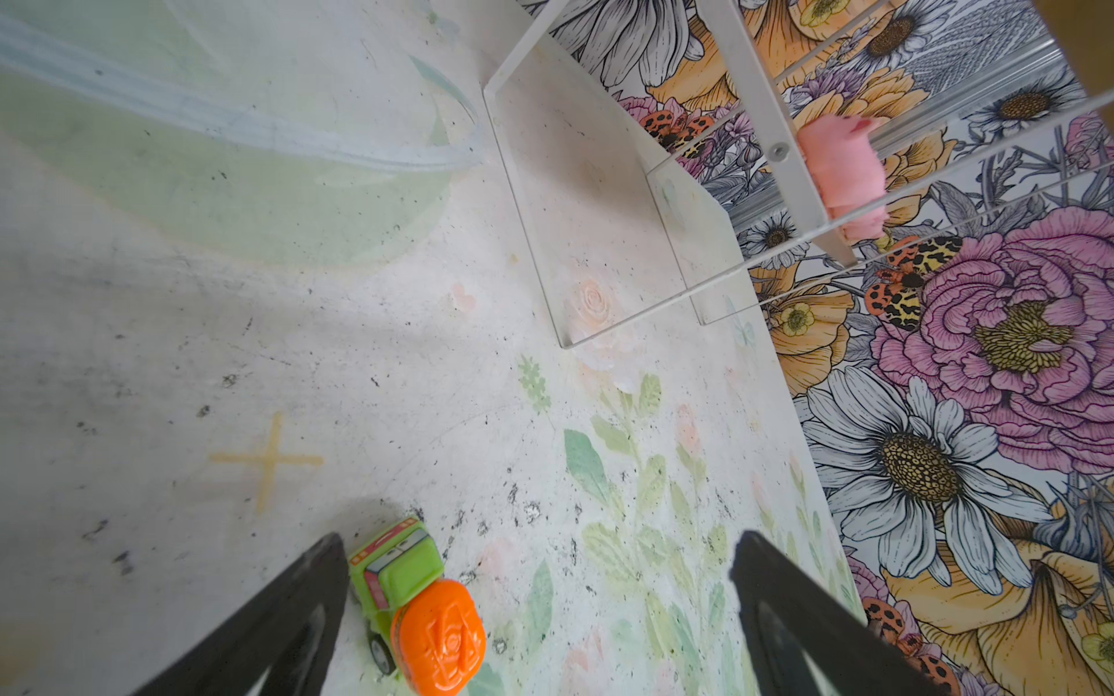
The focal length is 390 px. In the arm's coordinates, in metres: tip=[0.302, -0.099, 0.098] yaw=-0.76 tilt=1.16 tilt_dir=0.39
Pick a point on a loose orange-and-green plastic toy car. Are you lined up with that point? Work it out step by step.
Loose orange-and-green plastic toy car: at (415, 602)
Where the gripper would land if lowered vertically: (419, 566)
Error right in the picture ≈ 0.000 m
Error up in the picture ≈ -0.010 m
Picture right, in the arm's axes = (cos(yaw), sin(yaw)) = (cos(-0.76), sin(-0.76)) = (0.725, -0.689)
Picture up, in the arm's axes = (-sin(yaw), cos(yaw)) = (0.689, 0.725)
Move = error right * picture right + error up * picture up = 0.000 * (0.725, -0.689) + (-0.010) * (0.689, 0.725) = (-0.007, -0.007) m
Target = tip + move = (0.302, -0.099) + (-0.007, -0.007) = (0.295, -0.106) m
Distance to move = sqrt((-0.007)^2 + (-0.007)^2) = 0.010 m
Lined up (within 0.02 m)? 0.010 < 0.02, so yes
